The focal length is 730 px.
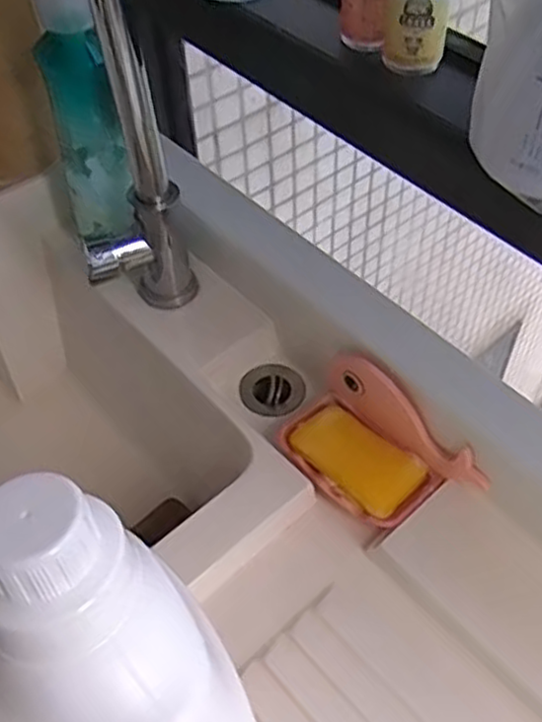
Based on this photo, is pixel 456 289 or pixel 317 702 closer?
pixel 317 702

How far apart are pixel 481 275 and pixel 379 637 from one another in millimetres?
1699

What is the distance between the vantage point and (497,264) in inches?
85.30

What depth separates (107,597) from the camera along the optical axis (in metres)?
0.28

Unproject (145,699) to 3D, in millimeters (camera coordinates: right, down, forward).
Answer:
(-47, 128, 286)

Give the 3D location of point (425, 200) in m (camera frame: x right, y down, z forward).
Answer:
(0.343, -0.358, 1.590)

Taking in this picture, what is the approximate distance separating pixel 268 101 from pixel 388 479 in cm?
71.6

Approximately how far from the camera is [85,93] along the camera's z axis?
0.62 meters

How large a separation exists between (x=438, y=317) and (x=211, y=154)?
3.654ft

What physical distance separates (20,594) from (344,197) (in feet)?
3.99

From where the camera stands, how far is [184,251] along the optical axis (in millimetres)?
674

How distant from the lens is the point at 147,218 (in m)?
0.63

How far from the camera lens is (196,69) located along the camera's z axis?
3.140 feet

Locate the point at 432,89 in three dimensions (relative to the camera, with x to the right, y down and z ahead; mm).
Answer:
(121, -203, 529)

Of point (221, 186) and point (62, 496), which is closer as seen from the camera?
point (62, 496)

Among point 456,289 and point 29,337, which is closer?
point 29,337

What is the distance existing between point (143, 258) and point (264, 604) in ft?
1.02

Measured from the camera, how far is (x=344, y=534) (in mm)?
573

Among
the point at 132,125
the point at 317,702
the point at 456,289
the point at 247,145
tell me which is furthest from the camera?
the point at 456,289

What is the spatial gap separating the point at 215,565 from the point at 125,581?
27.3 cm

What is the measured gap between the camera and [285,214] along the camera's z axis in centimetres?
129.5

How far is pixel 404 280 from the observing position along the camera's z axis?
1.78 m

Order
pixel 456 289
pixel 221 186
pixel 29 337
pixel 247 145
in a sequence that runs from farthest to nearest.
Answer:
pixel 456 289 → pixel 247 145 → pixel 29 337 → pixel 221 186
